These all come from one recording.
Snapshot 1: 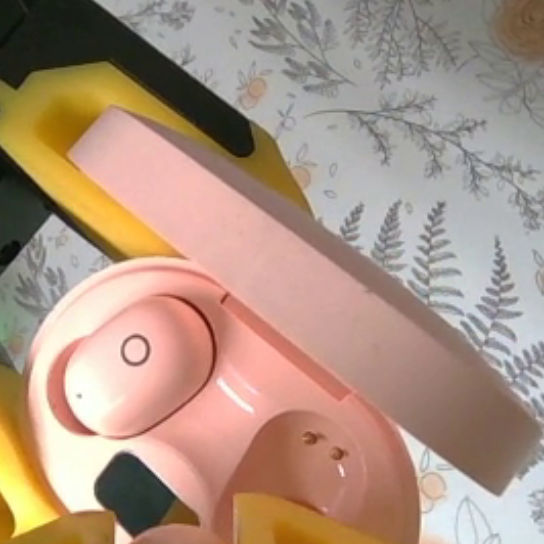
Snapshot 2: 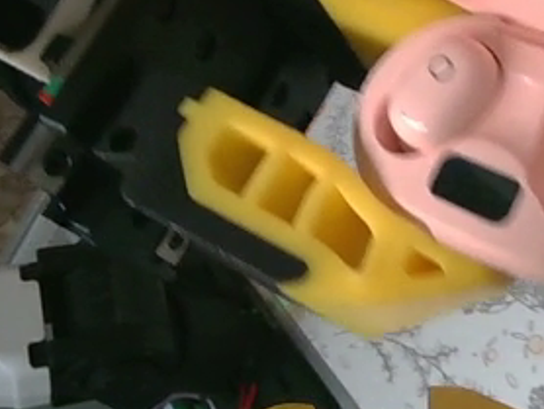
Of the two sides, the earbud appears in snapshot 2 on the right.
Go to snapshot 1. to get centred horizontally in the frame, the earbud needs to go right.
